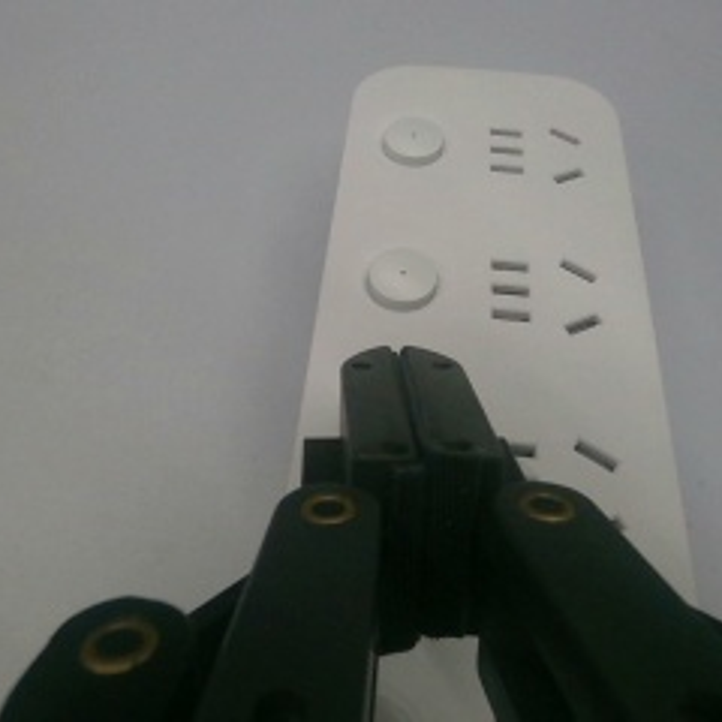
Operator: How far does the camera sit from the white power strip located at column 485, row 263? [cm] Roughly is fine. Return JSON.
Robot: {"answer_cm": 14}
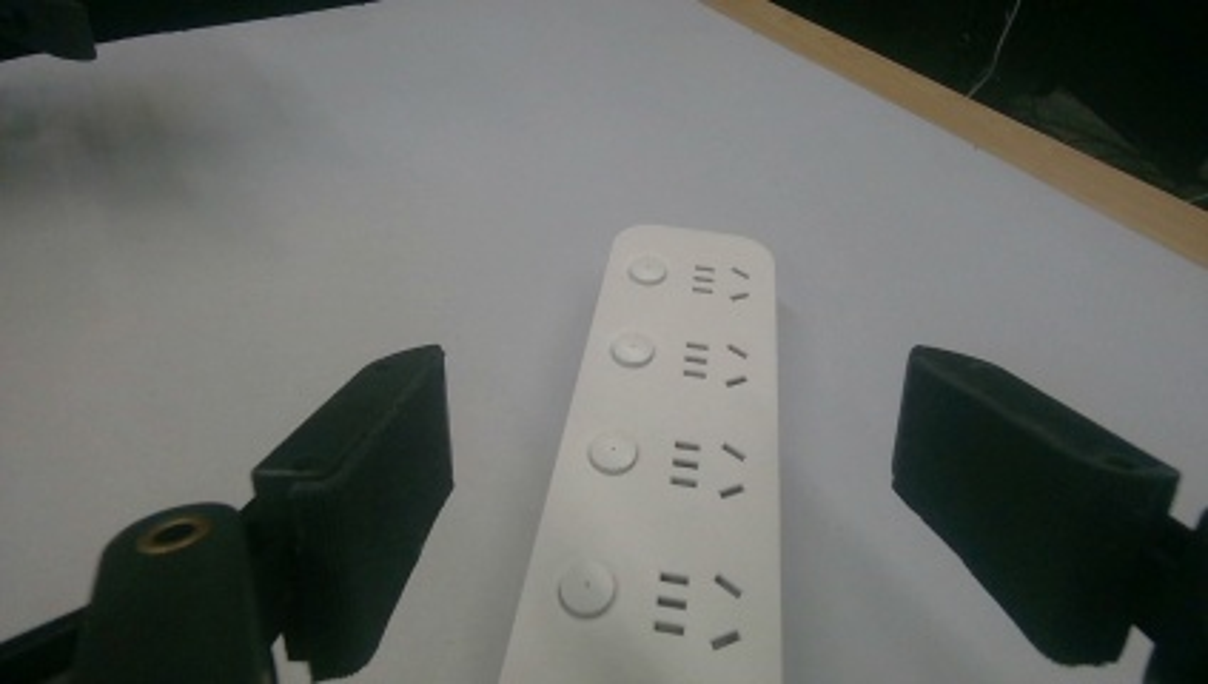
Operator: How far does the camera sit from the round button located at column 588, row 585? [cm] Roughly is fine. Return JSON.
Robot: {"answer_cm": 16}
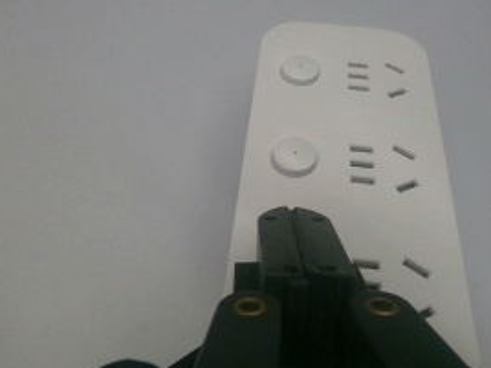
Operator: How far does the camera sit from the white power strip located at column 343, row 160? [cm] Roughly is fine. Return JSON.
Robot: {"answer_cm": 13}
